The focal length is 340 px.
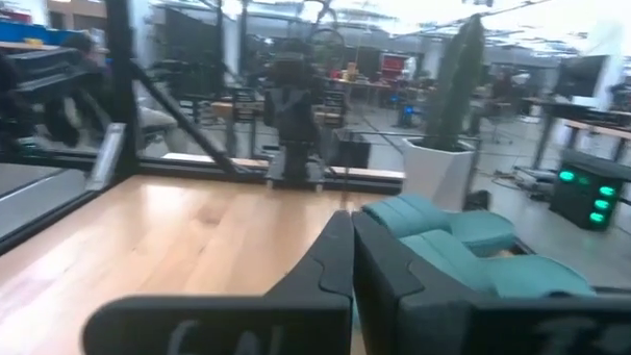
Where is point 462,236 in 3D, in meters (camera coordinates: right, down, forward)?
(0.185, 0.074, 0.424)

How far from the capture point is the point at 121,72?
67.2 cm

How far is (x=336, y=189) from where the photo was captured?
29.72 inches

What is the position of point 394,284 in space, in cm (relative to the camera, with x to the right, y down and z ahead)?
(1.5, 2.0, 6.4)

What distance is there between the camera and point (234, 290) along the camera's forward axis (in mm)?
398

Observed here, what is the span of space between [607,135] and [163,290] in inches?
148.95

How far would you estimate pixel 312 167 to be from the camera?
784mm

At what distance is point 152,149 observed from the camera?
790 mm

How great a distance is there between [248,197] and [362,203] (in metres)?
0.231

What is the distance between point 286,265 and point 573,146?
12.705ft

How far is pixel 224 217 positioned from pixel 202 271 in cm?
16.3

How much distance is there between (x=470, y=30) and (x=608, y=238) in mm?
3002

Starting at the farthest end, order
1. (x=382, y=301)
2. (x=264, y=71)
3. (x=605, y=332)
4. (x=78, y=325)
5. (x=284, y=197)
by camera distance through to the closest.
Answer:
(x=284, y=197)
(x=264, y=71)
(x=78, y=325)
(x=382, y=301)
(x=605, y=332)

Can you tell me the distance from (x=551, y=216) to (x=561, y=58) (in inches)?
69.89

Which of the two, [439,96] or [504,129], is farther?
[504,129]

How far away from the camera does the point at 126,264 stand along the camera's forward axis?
1.399ft

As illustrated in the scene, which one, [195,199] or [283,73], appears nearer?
[283,73]

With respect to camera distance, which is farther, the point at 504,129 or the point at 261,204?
the point at 504,129

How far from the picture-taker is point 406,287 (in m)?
0.062

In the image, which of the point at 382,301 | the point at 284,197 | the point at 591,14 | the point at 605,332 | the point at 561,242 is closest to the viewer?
the point at 605,332

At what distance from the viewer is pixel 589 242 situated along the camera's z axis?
2.533m

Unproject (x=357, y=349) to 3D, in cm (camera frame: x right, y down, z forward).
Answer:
(4.0, 16.5, 32.5)

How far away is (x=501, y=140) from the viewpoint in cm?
412.4
